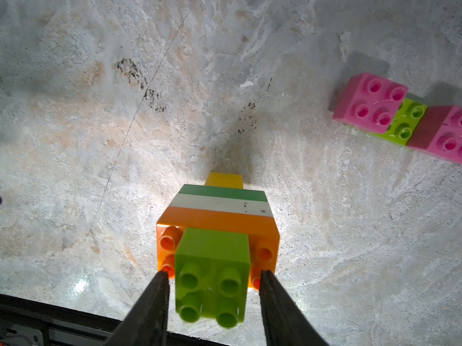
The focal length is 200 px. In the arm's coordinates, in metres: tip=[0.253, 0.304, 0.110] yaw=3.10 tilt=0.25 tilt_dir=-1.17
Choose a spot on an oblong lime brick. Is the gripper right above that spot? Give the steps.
Oblong lime brick: at (406, 120)
Going straight down, the gripper lands at: (212, 281)
Offset right in the image ≈ 0.146 m
Offset up in the image ≈ 0.073 m
Image right, in the arm's axes = (cos(yaw), sin(yaw)) = (cos(3.10), sin(3.10)) = (-0.999, 0.042)
Image up, in the arm's axes = (-sin(yaw), cos(yaw)) = (-0.042, -0.999)
Move = offset right × image right + offset up × image up = 0.146 × (-0.999, 0.042) + 0.073 × (-0.042, -0.999) = (-0.149, -0.067) m
New position = tip + move = (0.253, 0.304) + (-0.149, -0.067) = (0.104, 0.237) m
Length of the move = √((-0.149)² + (-0.067)²) = 0.163 m
Lined up (within 0.02 m)? 0.163 ≥ 0.02, so no
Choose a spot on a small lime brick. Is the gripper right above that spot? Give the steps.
Small lime brick: at (211, 266)
Going straight down, the gripper lands at: (212, 281)
Offset right in the image ≈ 0.000 m
Offset up in the image ≈ 0.017 m
Image right, in the arm's axes = (cos(yaw), sin(yaw)) = (cos(3.10), sin(3.10)) = (-0.999, 0.042)
Image up, in the arm's axes = (-sin(yaw), cos(yaw)) = (-0.042, -0.999)
Move = offset right × image right + offset up × image up = 0.000 × (-0.999, 0.042) + 0.017 × (-0.042, -0.999) = (-0.001, -0.017) m
New position = tip + move = (0.253, 0.304) + (-0.001, -0.017) = (0.252, 0.287) m
Length of the move = √((-0.001)² + (-0.017)²) = 0.017 m
Lined up (within 0.02 m)? 0.017 < 0.02, so yes
